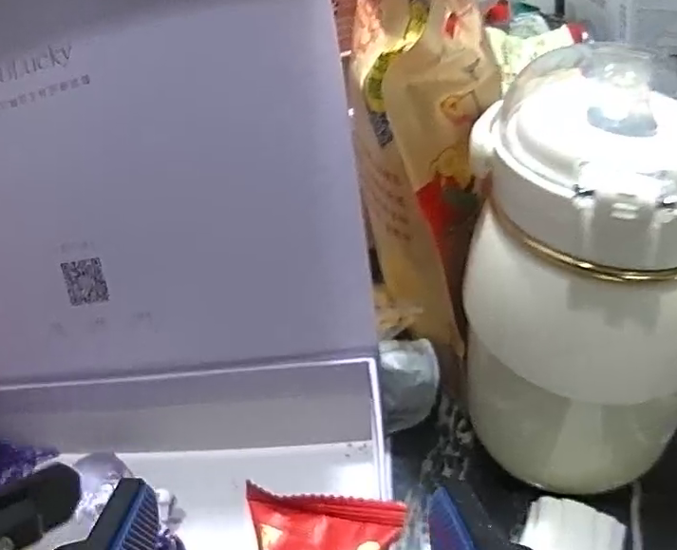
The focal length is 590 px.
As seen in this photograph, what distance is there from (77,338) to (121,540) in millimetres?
157

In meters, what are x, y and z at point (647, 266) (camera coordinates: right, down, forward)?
(0.085, -0.004, 0.145)

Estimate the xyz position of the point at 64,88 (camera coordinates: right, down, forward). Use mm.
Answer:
(-100, -72, 193)

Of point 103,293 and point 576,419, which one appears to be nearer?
point 576,419

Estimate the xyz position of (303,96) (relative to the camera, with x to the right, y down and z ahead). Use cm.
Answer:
(-1.1, -6.1, 19.2)

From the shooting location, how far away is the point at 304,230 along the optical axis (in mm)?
207

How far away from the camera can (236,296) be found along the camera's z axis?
0.216 meters

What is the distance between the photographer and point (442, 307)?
0.224m

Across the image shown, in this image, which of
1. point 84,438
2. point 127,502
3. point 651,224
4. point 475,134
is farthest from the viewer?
point 84,438

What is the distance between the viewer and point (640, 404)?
17.3 centimetres

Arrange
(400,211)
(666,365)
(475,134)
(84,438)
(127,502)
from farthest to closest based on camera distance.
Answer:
(84,438) > (400,211) > (475,134) > (666,365) > (127,502)

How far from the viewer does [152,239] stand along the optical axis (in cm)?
21.0

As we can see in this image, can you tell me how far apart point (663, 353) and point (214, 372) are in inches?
6.51

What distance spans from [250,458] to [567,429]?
0.463ft

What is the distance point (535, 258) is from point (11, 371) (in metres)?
0.224

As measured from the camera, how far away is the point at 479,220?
19.8cm

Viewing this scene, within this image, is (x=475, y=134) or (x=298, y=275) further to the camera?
(x=298, y=275)

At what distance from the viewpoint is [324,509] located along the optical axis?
16.8cm

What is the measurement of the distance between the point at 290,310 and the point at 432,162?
7.5cm

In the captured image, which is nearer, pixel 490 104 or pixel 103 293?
pixel 490 104

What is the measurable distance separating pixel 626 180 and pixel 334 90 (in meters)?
0.099

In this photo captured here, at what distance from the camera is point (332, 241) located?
208mm

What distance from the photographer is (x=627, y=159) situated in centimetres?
13.9
